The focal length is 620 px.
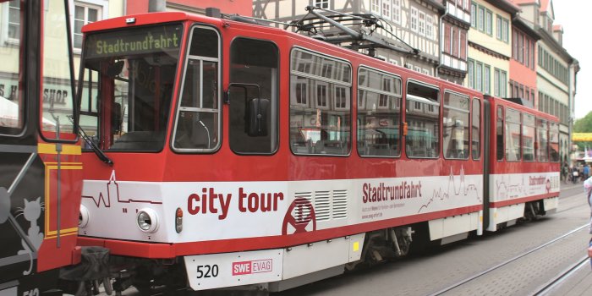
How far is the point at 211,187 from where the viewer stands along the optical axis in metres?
5.90

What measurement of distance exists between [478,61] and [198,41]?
36943 mm

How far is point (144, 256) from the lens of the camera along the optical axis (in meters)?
5.61

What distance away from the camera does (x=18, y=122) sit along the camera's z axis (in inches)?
167

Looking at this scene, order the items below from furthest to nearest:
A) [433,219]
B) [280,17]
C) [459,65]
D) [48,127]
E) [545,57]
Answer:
[545,57]
[459,65]
[280,17]
[433,219]
[48,127]

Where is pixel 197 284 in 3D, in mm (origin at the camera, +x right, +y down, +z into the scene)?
(-922, 1279, 5766)

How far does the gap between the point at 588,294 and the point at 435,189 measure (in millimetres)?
3011

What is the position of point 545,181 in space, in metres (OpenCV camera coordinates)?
(6.79, 0.91, 16.78)

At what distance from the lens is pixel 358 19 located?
9.25 meters

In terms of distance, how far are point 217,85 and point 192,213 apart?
4.10 ft

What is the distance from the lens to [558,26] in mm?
69250

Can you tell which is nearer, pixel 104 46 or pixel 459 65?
pixel 104 46

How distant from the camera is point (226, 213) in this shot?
19.7 ft

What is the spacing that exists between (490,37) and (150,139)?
132 feet

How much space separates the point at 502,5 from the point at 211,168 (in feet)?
138

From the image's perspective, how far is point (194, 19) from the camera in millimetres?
5867

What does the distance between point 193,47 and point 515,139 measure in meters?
10.5

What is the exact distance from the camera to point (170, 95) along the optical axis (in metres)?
5.82

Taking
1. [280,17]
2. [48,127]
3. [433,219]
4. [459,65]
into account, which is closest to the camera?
[48,127]

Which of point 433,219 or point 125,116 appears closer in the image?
point 125,116

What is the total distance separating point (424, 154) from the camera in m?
9.77

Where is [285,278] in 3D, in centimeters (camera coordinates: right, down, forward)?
(-11, 137, 645)

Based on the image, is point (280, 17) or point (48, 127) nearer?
point (48, 127)
